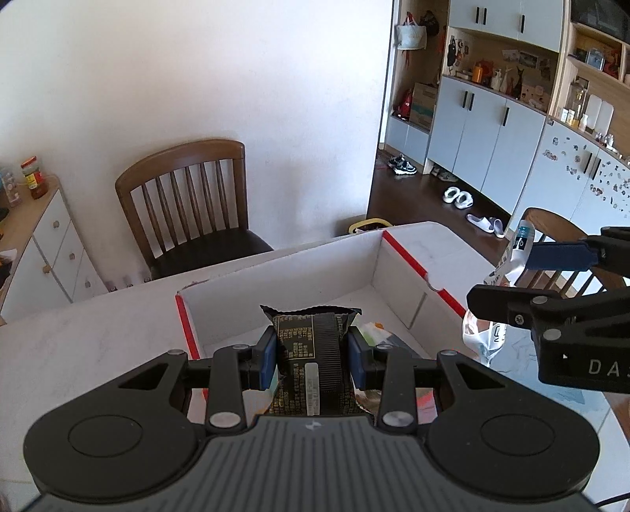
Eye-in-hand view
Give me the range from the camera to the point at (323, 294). It's about 0.415 m away.
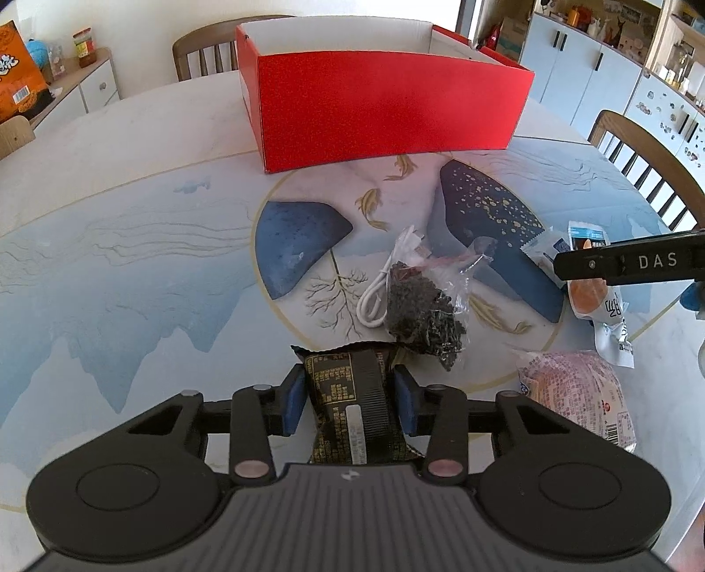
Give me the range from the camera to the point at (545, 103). It's about 1.789 m away.
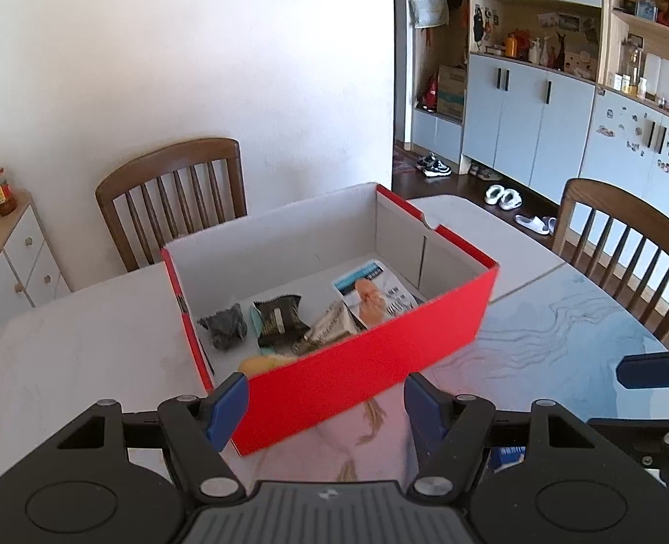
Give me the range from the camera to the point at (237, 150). It's about 1.027 m away.
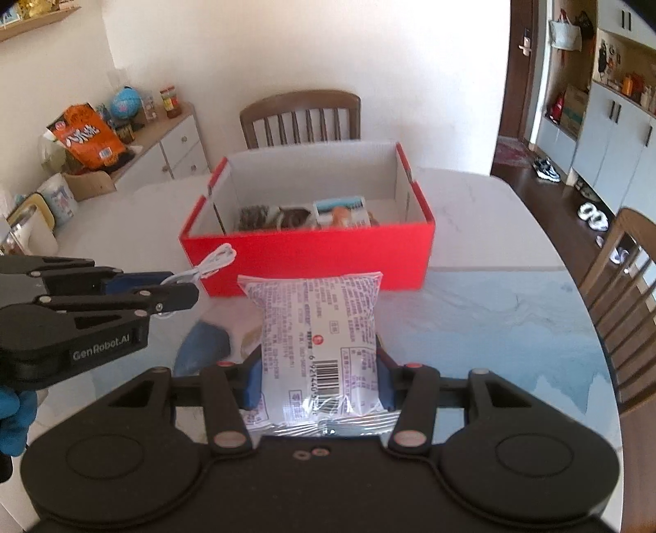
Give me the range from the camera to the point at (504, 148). It's about 2.240 m away.
